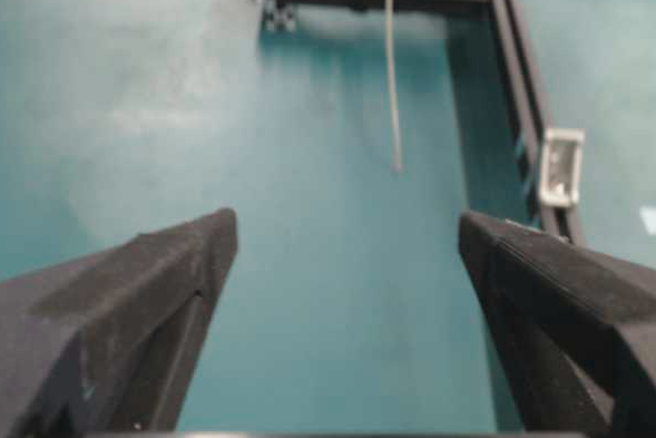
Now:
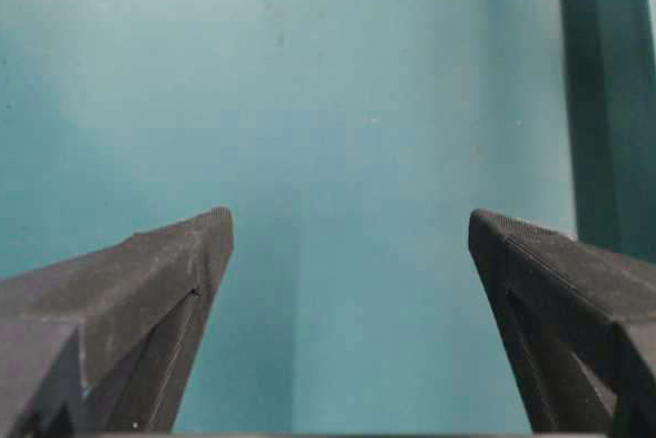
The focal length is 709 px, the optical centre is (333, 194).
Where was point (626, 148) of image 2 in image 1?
hidden
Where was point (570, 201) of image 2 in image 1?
[482, 346]
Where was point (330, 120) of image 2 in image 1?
[319, 296]
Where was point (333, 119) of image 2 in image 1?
[321, 296]
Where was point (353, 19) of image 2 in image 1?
[334, 235]
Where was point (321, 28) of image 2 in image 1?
[313, 240]
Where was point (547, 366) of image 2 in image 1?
on the gripper
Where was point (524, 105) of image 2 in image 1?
[448, 286]
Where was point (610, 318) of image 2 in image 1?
on the gripper
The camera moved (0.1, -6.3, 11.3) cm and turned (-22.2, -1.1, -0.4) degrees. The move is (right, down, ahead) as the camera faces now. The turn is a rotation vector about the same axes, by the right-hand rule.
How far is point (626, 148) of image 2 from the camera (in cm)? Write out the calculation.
Match in image 1: hidden, so can't triangulate
Depth by eye: about 23.9 cm
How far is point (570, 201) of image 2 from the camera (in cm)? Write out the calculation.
Match in image 1: (482, 346)
Lens distortion: small
Without the rotation = (482, 346) rotated by (22.2, 1.1, 0.4) degrees = (495, 69)
Shift in y = 69 - 201 = -132 px
Pixels from centre = 69 - 194 = -125 px
Depth = (focal length * move down - pixels from centre * move ahead) / shift = (709 * (-6.3) - (-125) * 11.3) / (-132) = (-4466.7 - (-1412.5)) / (-132) = -3054.2 / (-132) = 23.1 cm
